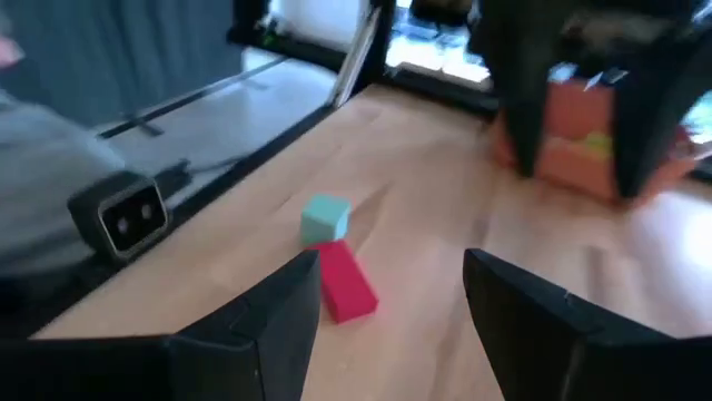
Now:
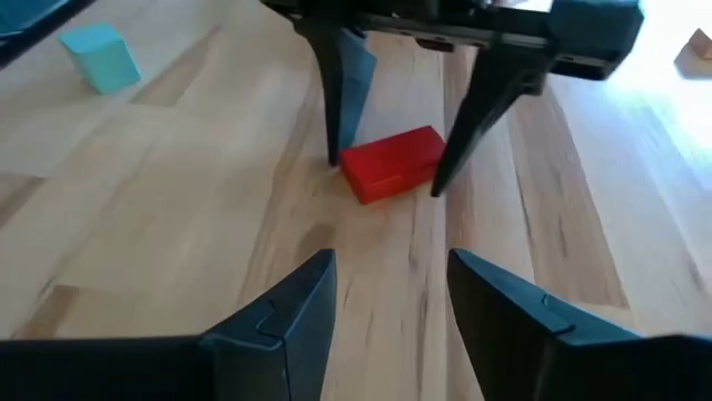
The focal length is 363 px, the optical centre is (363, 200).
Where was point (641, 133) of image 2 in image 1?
out of view
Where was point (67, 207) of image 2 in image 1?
hidden
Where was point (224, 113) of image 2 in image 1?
[395, 273]
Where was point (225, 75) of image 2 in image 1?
[395, 234]
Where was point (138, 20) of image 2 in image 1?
[327, 163]
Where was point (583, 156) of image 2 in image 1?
out of view
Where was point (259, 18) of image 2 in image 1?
[421, 182]
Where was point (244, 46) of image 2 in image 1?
[410, 208]
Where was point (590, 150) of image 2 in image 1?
out of view
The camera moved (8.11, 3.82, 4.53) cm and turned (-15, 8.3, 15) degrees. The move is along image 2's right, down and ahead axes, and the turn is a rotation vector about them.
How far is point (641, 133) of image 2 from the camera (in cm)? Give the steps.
Same point in image 1: out of view, so can't triangulate
Estimated depth: about 25.4 cm
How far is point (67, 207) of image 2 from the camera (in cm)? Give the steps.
Same point in image 1: hidden, so can't triangulate
Estimated depth: about 18.8 cm
